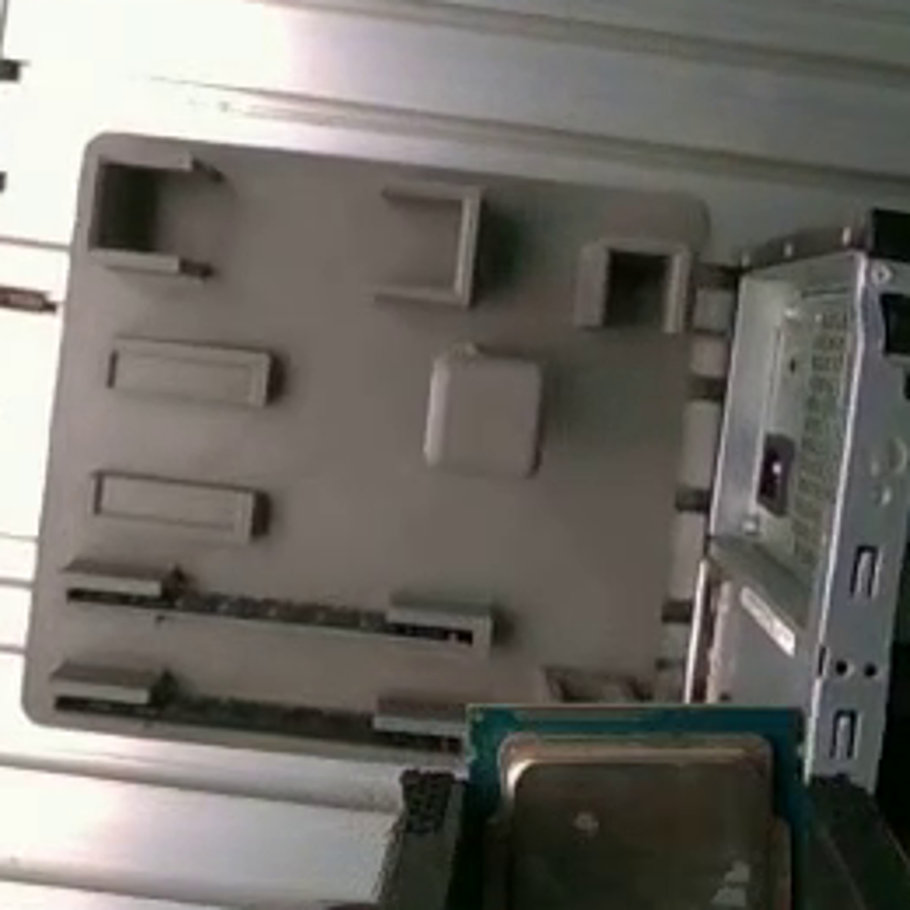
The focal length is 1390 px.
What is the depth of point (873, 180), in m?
0.50
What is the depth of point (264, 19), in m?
0.49
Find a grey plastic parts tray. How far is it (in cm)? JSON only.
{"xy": [383, 439], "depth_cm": 48.2}
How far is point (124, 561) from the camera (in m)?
0.47
